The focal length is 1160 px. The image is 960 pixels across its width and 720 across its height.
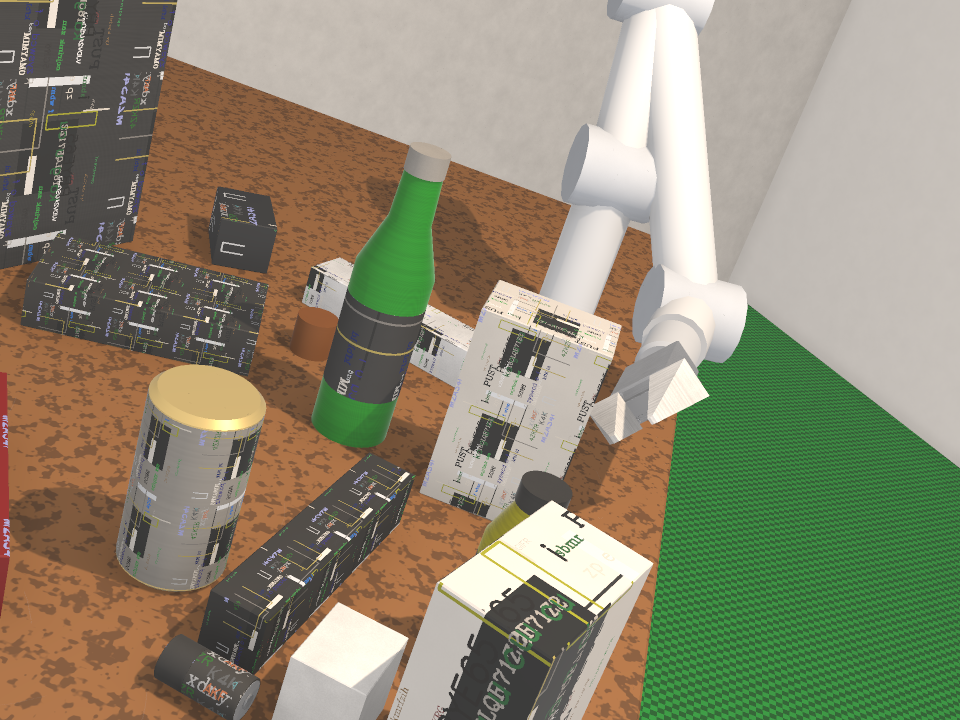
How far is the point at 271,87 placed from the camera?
3.182m

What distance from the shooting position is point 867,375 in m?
3.946

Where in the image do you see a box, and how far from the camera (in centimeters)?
(303, 564), 67.3 centimeters

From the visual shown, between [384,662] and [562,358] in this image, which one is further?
[562,358]

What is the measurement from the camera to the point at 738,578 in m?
2.690

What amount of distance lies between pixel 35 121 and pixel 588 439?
521 mm

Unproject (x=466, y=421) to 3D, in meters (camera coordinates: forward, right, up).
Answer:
(0.821, -0.010, -0.044)

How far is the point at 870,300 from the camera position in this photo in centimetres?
393.9

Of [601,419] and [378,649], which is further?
[601,419]

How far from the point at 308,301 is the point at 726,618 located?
1.739m

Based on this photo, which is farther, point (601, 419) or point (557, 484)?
point (601, 419)

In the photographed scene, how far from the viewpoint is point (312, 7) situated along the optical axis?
3116 millimetres

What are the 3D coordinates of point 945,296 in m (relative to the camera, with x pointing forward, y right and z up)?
(3.699, 1.485, 0.203)

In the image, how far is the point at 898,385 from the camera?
3.842 metres

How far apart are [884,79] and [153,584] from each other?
374.1 centimetres

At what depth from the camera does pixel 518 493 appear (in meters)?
0.647

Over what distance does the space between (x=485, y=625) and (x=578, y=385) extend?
323 mm

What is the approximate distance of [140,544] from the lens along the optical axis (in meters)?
0.666
